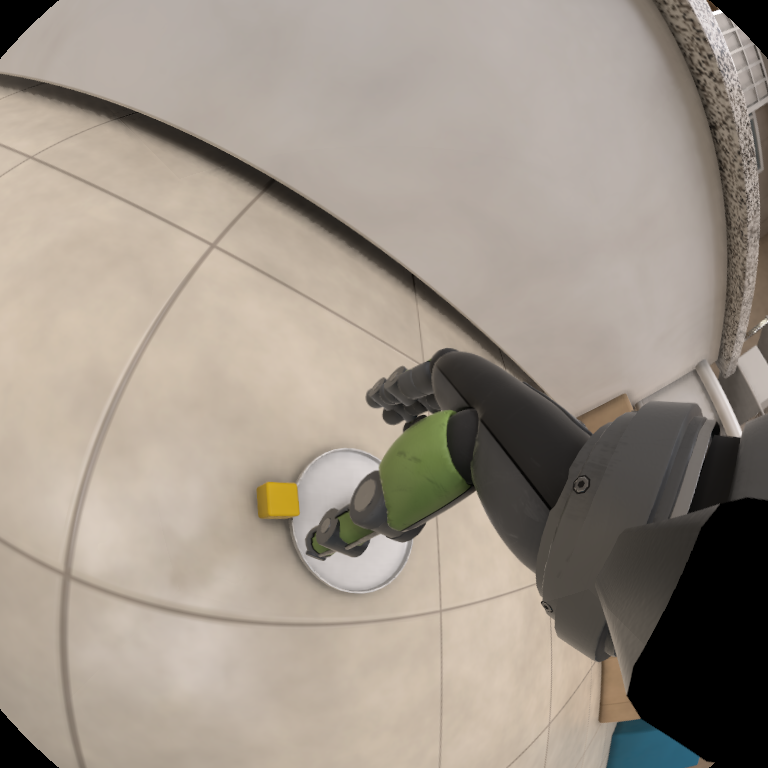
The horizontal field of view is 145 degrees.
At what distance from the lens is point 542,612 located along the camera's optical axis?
0.455m

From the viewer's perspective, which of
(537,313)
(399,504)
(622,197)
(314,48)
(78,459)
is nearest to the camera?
(399,504)

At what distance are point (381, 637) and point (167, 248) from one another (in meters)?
0.510

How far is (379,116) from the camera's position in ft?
1.140

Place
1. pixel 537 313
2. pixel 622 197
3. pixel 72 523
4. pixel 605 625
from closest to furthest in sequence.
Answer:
pixel 605 625 < pixel 72 523 < pixel 622 197 < pixel 537 313

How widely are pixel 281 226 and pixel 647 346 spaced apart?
1.123m

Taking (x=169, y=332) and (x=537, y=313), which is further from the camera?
(x=537, y=313)

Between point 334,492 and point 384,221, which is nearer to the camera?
point 334,492

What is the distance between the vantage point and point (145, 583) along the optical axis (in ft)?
0.465

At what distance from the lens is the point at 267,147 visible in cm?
37.7

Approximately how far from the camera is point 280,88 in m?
0.292

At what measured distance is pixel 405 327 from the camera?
566 mm

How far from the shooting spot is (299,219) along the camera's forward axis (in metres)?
0.498

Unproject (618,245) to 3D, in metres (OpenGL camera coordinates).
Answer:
(0.534, 0.315, -0.494)

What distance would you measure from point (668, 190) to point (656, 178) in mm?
53

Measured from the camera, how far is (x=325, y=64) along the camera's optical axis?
0.875 feet

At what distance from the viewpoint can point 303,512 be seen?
26.6 centimetres

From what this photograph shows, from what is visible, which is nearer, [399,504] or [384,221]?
[399,504]

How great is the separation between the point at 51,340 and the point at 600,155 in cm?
82.2

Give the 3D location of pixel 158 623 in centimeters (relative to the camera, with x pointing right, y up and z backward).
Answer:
(-16.9, -18.0, -13.0)

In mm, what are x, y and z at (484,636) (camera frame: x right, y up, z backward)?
(152, -383, -330)

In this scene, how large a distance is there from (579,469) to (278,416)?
0.952ft

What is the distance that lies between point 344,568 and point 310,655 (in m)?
0.098
